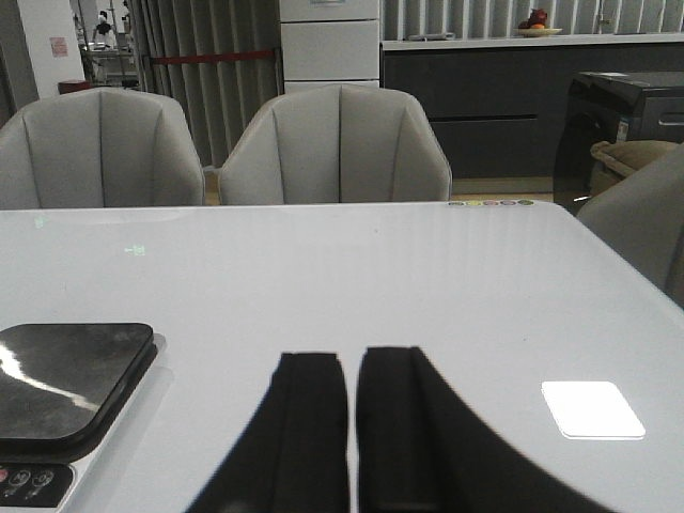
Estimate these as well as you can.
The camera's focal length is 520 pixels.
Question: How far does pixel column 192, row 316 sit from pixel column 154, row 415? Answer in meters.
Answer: 0.153 meters

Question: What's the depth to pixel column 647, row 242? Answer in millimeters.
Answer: 752 millimeters

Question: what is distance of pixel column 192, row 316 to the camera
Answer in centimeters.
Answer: 54.7 centimeters

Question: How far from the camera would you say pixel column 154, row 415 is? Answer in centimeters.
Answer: 40.4 centimeters

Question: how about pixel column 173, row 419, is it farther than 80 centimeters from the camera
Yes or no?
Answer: No

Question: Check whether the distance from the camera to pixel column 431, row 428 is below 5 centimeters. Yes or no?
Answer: No

